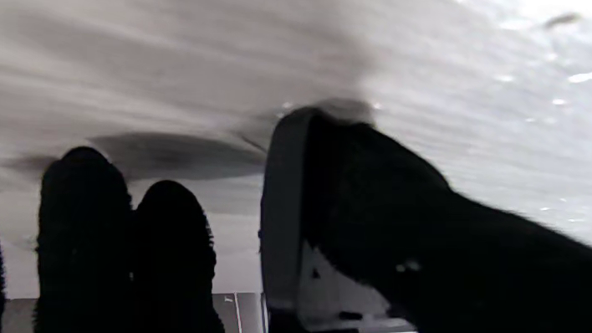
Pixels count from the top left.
1. For this image, determine the depth of pixel (552, 33).
Roughly 75 millimeters from the viewpoint.
2. From where this photo was taken, how far away is pixel (536, 25)?
Estimated at 73 millimeters.
3. What's the depth of pixel (527, 212) in this frame?
The camera is 199 millimeters from pixel (527, 212).
